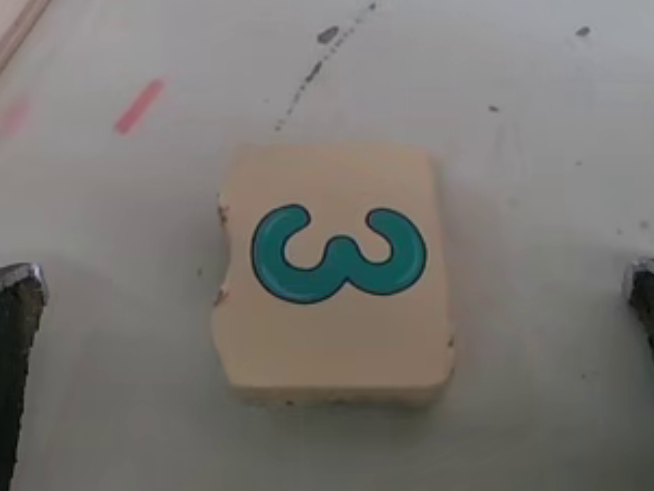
I want to know how far the surface at (605, 74) is from the camera. [mm] about 124 millimeters
camera to the surface at (531, 81) longer than camera to the surface at (474, 418)? yep
If you stretched a string from the surface at (474, 418) straight to the surface at (605, 74), how long would it be in mm? about 56 millimeters
Let me know the depth of the surface at (500, 51). [mm] about 127 millimeters
Estimate the camera's range to the surface at (220, 266). [mm] about 107 millimeters
